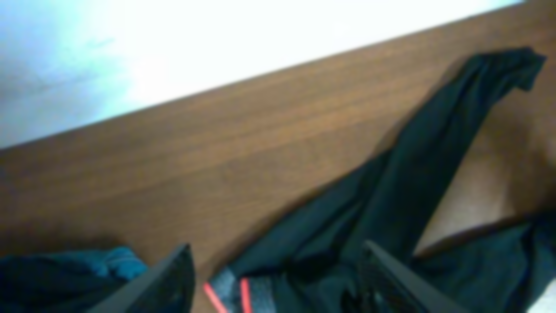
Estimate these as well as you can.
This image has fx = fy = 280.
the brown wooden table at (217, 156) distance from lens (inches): 20
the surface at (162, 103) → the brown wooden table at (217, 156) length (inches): 6
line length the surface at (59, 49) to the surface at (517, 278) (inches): 28
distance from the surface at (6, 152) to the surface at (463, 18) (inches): 36
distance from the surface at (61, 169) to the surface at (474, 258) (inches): 28
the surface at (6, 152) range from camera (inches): 20
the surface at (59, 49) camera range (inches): 14
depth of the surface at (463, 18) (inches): 22
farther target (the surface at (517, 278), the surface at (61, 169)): surface at (61, 169)
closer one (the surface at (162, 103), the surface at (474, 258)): surface at (474, 258)
